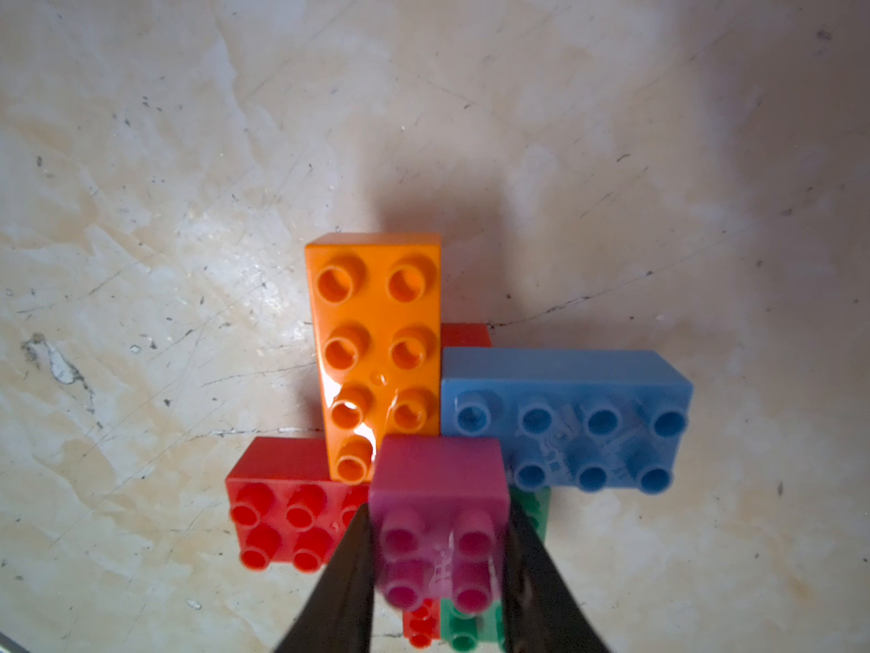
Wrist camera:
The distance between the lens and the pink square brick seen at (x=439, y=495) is 77 mm.
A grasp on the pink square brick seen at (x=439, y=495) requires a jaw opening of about 28 mm.
